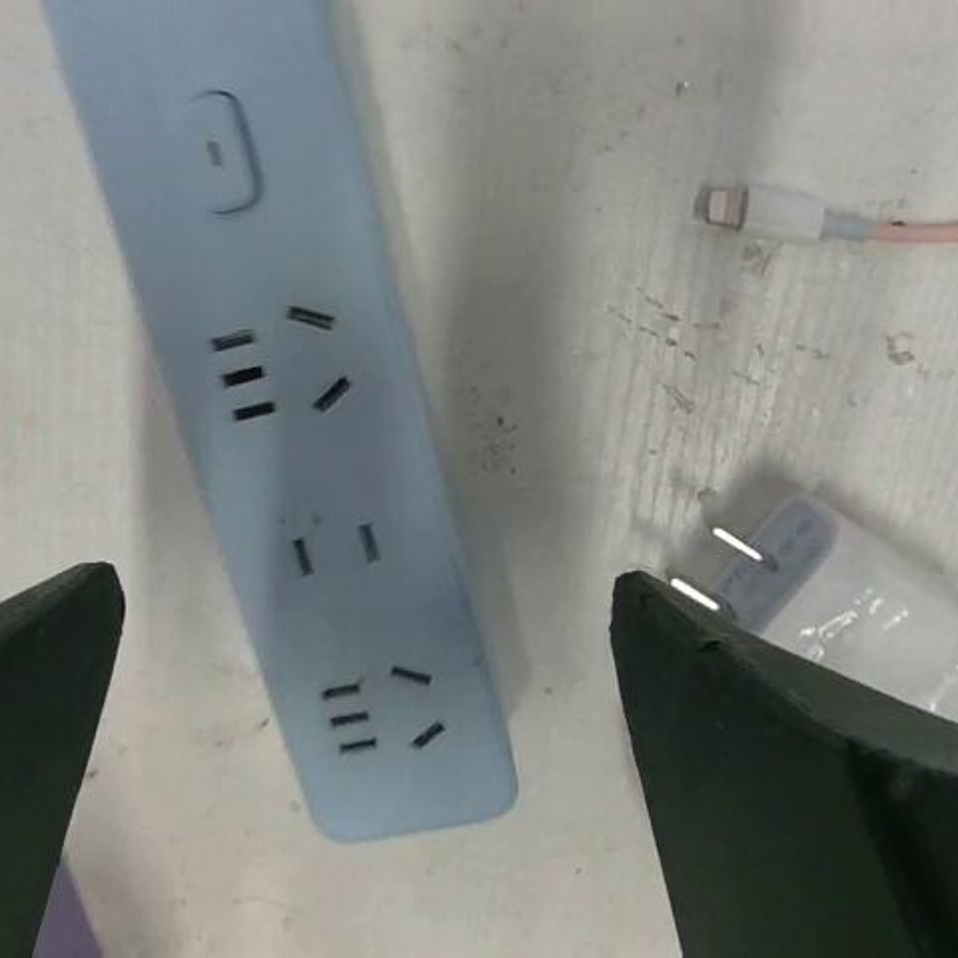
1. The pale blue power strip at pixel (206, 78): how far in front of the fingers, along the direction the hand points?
56 mm
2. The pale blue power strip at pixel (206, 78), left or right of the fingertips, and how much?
left 25 mm
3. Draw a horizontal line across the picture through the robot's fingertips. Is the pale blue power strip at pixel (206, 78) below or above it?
above
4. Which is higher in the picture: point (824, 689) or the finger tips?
the finger tips
